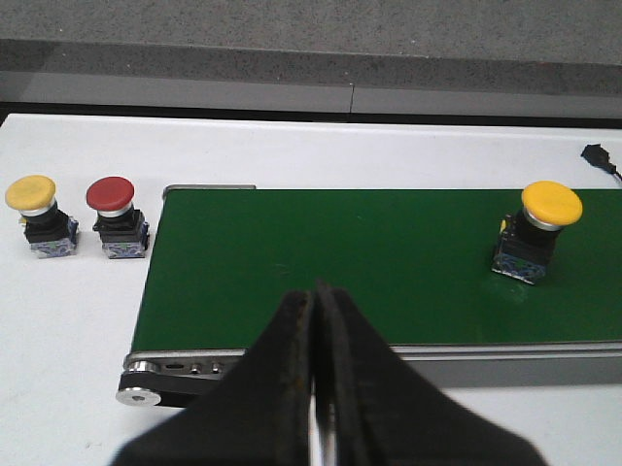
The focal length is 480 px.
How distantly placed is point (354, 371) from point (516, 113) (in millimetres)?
603

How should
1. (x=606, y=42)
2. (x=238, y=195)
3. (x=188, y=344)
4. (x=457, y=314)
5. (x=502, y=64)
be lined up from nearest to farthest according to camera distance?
(x=188, y=344) → (x=457, y=314) → (x=238, y=195) → (x=502, y=64) → (x=606, y=42)

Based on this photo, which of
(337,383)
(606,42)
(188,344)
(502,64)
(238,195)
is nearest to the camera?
(337,383)

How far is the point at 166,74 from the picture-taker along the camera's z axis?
1.798ft

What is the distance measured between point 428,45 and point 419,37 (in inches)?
0.74

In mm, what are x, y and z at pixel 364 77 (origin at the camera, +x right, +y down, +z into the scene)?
(61, -155, 551)

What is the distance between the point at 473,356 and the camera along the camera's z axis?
336mm

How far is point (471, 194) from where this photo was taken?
1.403 ft

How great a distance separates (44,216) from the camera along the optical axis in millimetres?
405

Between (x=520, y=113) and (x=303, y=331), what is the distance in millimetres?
593

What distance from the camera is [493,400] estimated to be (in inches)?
14.55

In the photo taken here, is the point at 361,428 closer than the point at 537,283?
Yes

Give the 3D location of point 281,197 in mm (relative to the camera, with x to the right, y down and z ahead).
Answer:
(-27, -12, 413)

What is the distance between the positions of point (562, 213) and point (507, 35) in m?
0.321

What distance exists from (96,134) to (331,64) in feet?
0.933

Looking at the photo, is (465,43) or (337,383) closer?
(337,383)

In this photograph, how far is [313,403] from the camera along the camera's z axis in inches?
4.27

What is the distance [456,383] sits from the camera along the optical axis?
1.213ft

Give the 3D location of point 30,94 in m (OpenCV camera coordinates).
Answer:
(-0.334, -0.139, 0.571)

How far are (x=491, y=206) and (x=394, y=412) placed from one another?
1.257 ft

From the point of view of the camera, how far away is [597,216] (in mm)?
415

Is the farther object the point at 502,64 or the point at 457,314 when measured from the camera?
the point at 502,64

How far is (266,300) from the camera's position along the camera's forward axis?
1.127ft
